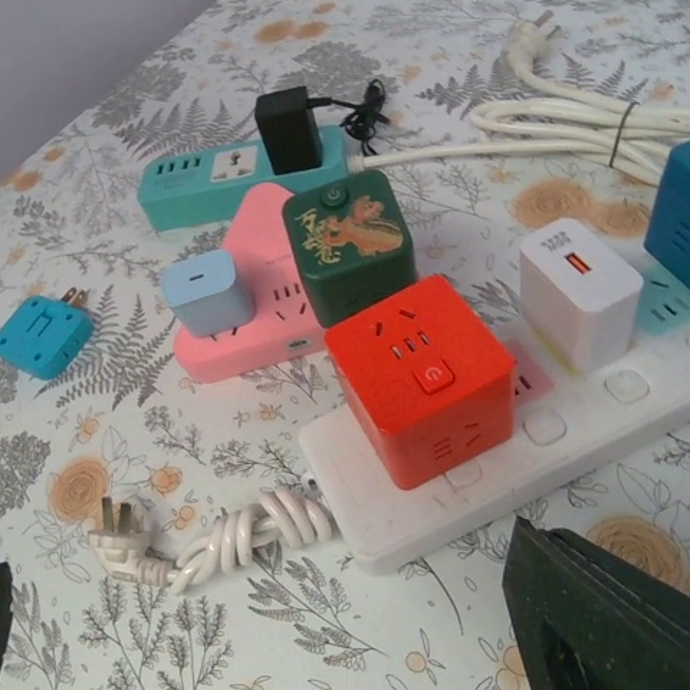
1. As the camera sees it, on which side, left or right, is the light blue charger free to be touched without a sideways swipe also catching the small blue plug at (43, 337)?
right
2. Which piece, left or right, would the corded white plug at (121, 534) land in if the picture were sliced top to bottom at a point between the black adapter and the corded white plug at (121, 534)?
left
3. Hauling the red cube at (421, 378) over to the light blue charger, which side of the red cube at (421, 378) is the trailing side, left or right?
right
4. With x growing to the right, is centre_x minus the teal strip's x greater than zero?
yes
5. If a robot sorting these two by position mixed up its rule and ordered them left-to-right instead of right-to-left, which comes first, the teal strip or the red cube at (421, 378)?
the teal strip
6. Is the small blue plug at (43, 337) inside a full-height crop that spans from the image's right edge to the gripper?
no
